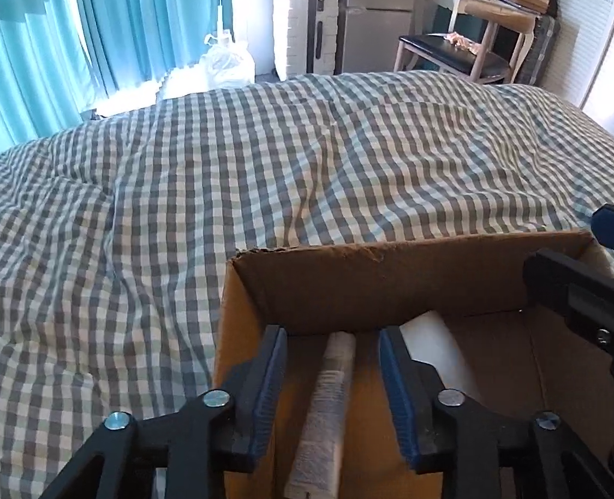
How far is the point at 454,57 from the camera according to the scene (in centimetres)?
120.3

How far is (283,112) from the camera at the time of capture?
15.50 inches

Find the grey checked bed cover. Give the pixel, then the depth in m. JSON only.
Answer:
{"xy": [180, 205], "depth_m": 0.309}

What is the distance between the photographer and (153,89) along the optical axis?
1.744 metres

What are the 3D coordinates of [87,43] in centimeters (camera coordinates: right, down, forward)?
(-132.1, -119.8, 138.4)

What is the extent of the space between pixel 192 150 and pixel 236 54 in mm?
1232

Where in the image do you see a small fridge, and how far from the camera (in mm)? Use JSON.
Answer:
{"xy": [377, 19], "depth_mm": 1460}

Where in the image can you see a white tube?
(325, 417)

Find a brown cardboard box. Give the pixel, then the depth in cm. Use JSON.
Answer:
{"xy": [399, 270], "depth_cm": 17.5}

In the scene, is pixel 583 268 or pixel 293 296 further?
pixel 293 296

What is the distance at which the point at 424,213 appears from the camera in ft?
0.962

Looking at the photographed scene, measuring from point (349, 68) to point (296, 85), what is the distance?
148.6 centimetres

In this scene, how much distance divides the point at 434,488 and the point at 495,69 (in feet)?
5.249

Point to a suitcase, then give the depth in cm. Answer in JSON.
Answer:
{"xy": [298, 35], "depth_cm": 144.4}

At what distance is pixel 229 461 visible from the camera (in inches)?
2.61

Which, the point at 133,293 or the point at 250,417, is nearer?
the point at 250,417

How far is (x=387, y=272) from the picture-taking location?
0.577ft

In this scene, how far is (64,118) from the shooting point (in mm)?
1206

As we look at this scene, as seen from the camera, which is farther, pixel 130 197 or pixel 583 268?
pixel 130 197

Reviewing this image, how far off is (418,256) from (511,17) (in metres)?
1.401

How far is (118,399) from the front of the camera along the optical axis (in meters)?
0.204

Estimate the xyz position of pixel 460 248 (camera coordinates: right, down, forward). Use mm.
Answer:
(79, -1, 162)
